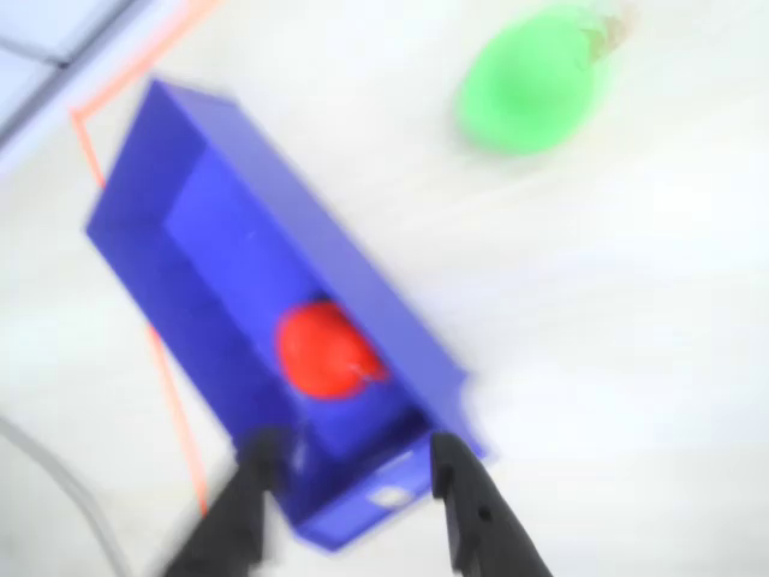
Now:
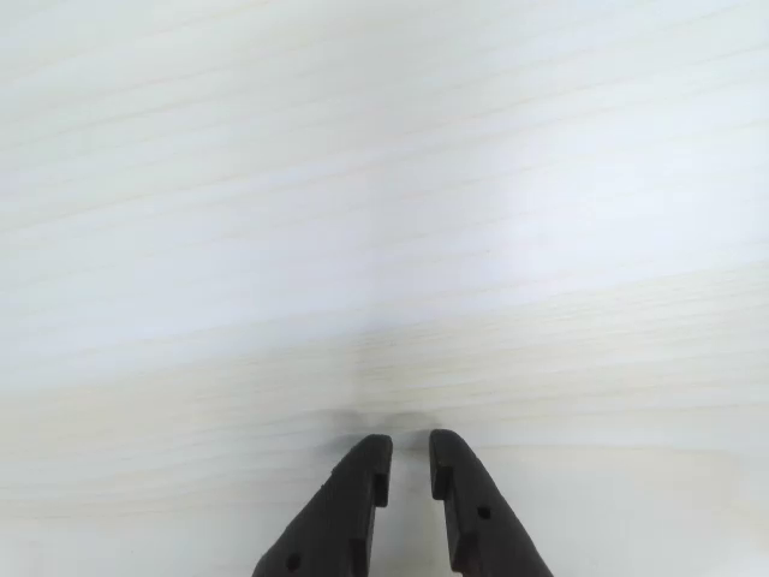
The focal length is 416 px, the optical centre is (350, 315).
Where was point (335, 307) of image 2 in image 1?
[690, 433]
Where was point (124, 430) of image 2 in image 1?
[532, 515]
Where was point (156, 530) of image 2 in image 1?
out of view
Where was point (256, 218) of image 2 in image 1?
[617, 375]
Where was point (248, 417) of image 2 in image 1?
[628, 509]
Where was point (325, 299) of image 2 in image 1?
[681, 428]
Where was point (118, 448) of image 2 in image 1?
[528, 527]
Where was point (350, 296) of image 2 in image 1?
[701, 425]
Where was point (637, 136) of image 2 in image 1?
out of view
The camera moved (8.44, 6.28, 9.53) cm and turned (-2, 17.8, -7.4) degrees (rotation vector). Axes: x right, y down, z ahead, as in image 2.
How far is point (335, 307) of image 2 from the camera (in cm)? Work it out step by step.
In image 1: (690, 433)
Lens distortion: small
Without the rotation = (690, 433) rotated by (2, -17.8, 7.4) degrees = (499, 427)
Parallax in x = 499 − 335 = 164 px
Pixels from centre = 499 − 350 = 149 px
Depth = (focal length × move right − pixels from centre × move ahead) / parallax = (416 × 8.44 − 149 × 9.53) / 164 = (3511.04 − 1419.97) / 164 = 2091.07 / 164 = 12.8 cm
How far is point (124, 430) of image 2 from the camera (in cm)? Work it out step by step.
In image 1: (532, 515)
Lens distortion: small
Without the rotation = (532, 515) rotated by (2, -17.8, 7.4) degrees = (368, 496)
Parallax in x = 368 − 124 = 244 px
Pixels from centre = 368 − 350 = 18 px
Depth = (focal length × move right − pixels from centre × move ahead) / parallax = (416 × 8.44 − 18 × 9.53) / 244 = (3511.04 − 171.54) / 244 = 3339.5 / 244 = 13.7 cm
